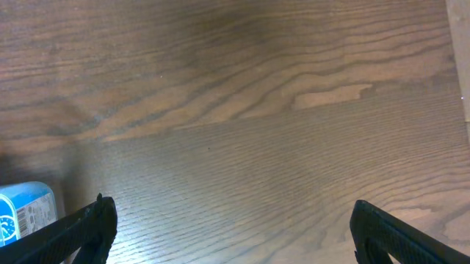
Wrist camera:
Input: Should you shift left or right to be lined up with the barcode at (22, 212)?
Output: Left.
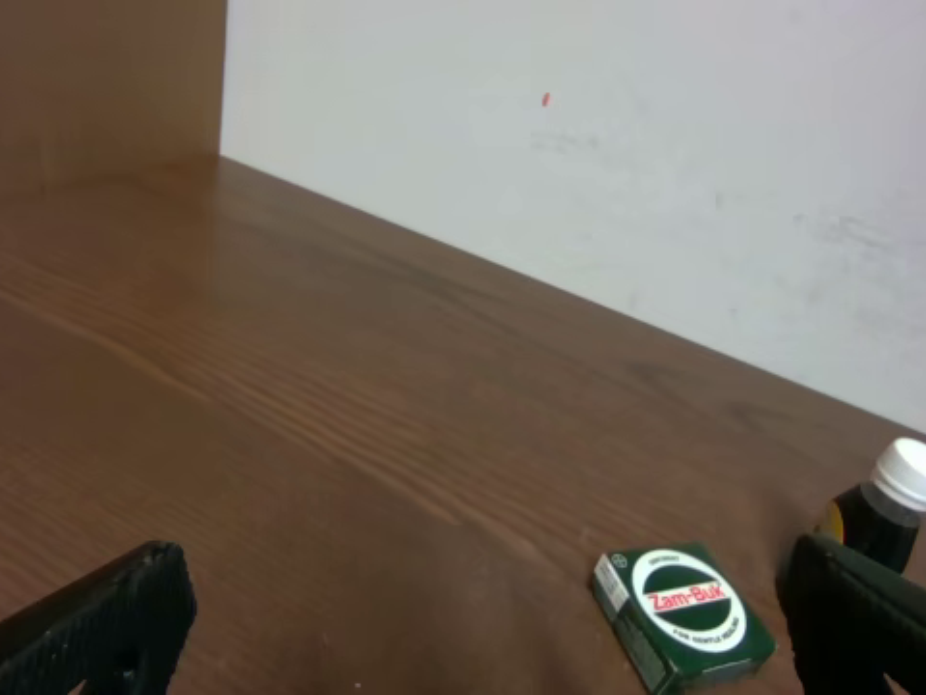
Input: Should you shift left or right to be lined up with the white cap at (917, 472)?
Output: Right.
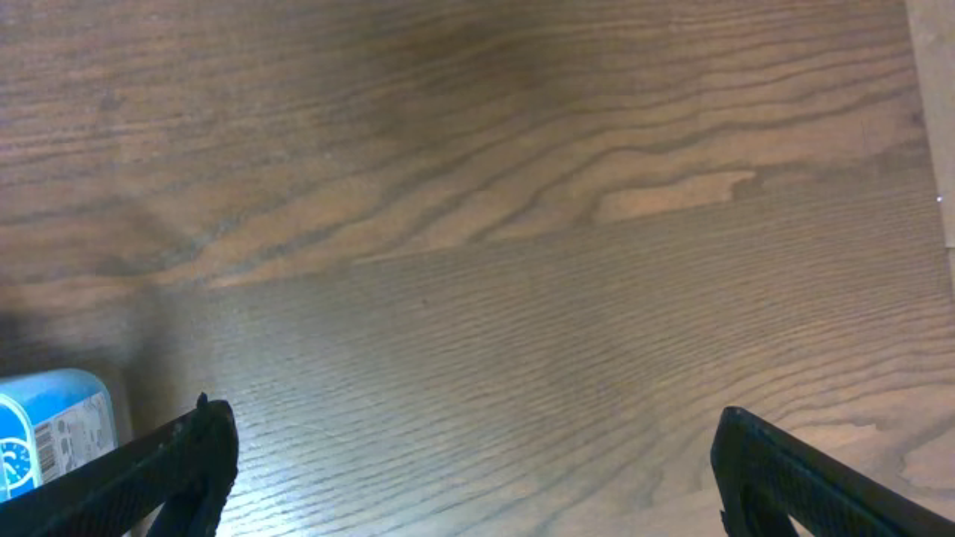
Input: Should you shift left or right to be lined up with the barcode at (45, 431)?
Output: Left.
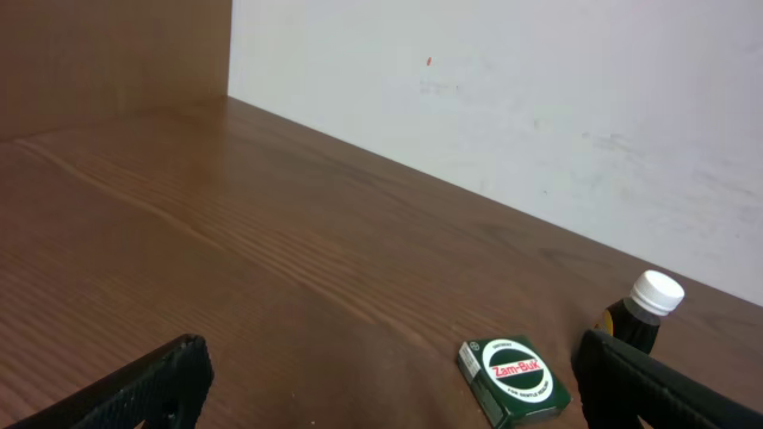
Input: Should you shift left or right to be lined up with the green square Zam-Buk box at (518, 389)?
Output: Right.
